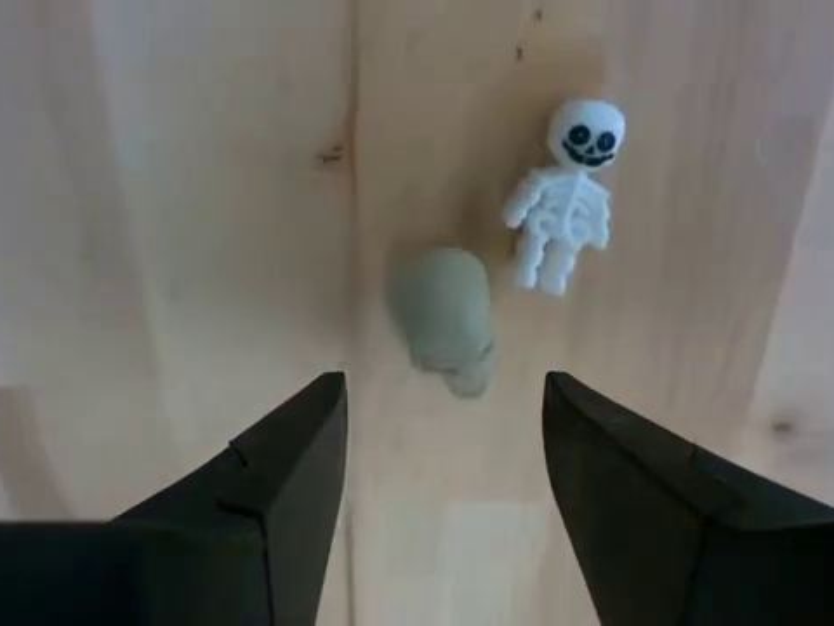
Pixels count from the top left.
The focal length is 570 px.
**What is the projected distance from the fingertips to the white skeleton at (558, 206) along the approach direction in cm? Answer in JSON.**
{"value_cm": 0.5}

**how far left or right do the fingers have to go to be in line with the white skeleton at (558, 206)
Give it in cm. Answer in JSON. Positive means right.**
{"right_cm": 1.7}

